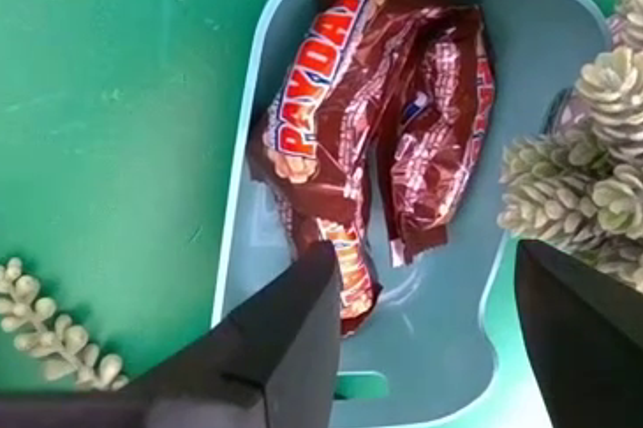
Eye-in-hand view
Prompt: the blue basket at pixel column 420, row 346 less than 57 mm from the end effector fingertips
(yes/no)
Response: No

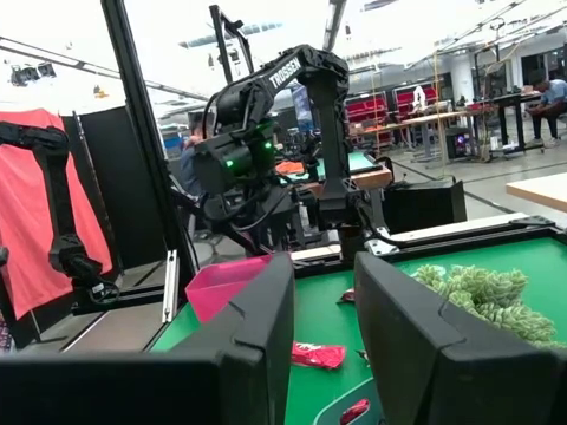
Prompt: the green spiky plant less than 170 mm from the end effector fingertips
(yes/no)
Response: No

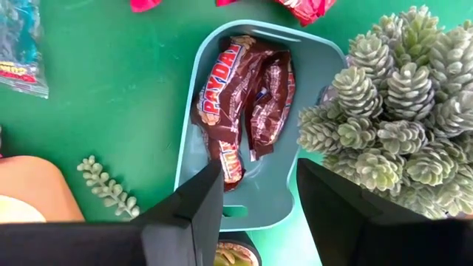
Prompt: the blue basket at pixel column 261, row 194 less than 70 mm from the end effector fingertips
(yes/no)
Response: No

